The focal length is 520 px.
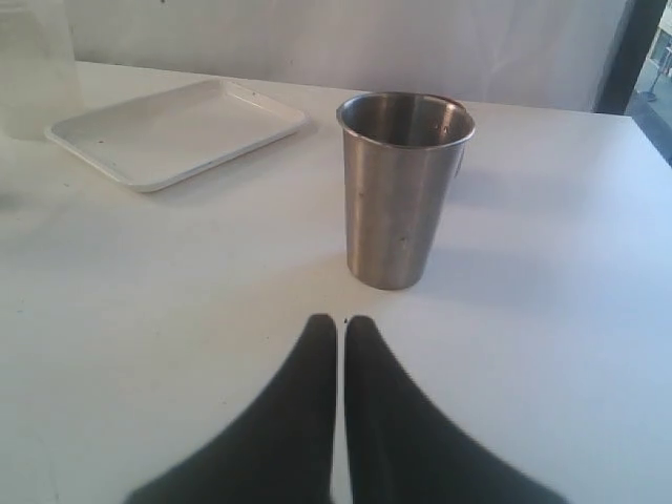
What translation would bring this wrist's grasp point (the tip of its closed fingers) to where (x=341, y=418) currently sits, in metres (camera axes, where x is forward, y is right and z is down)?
(-0.014, 0.000, 0.005)

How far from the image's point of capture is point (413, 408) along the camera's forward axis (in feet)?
0.263

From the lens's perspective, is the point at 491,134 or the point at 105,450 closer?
the point at 105,450

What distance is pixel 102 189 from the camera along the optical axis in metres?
0.473

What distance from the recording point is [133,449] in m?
0.270

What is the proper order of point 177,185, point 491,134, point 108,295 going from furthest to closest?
point 491,134
point 177,185
point 108,295

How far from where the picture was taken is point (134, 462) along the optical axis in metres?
0.265

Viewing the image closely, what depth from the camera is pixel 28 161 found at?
51.0 cm

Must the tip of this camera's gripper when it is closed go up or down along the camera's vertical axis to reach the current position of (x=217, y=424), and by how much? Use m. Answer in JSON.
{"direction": "down", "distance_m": 0.073}

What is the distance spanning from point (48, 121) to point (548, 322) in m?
0.515

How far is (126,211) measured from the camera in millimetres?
447

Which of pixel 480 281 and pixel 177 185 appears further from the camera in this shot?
pixel 177 185

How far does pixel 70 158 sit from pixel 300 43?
1.097ft

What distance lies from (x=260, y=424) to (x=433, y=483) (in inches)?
1.04

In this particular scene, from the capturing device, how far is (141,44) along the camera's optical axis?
0.736m

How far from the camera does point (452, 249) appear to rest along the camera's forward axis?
0.424m

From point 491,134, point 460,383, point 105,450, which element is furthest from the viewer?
point 491,134

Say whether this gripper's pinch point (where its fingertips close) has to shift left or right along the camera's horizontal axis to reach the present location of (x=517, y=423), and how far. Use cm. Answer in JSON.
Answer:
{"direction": "right", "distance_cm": 10.1}

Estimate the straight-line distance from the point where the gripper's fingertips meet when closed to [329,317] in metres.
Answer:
0.227

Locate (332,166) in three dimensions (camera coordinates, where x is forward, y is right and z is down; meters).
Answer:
(0.530, -0.003, -0.065)

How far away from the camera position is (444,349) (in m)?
0.336

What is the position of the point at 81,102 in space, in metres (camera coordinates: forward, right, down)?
(0.575, -0.279, -0.140)

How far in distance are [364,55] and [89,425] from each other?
56.1 centimetres

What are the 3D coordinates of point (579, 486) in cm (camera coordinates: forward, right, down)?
(26.5, 12.4, 13.1)

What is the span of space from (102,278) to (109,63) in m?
0.499

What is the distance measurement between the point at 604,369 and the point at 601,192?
0.781ft

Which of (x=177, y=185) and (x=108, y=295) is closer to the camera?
(x=108, y=295)
